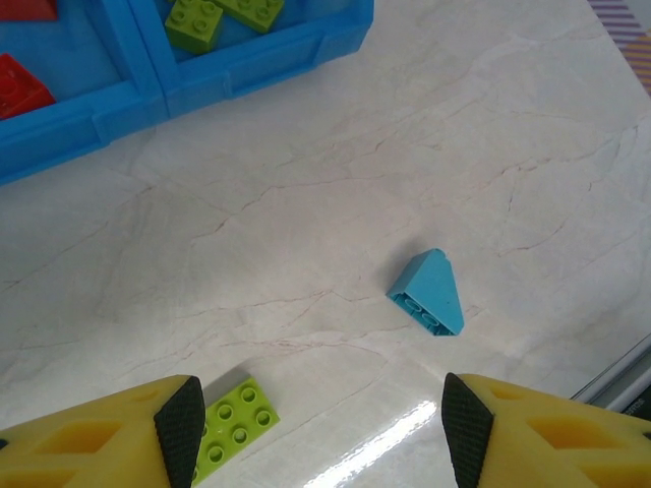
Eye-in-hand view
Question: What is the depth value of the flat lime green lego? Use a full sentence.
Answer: The flat lime green lego is at a depth of 23.0 centimeters.

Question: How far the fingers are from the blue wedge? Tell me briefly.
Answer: The blue wedge lies roughly 18.7 centimeters from the fingertips.

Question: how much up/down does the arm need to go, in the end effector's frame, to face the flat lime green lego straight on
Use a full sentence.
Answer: According to the wrist camera, the flat lime green lego sits relative to the claw's center line at 12.4 centimeters down.

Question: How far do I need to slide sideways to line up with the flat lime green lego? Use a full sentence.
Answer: The horizontal offset in the image from the tool tip to the flat lime green lego is 4.9 centimeters to the left.

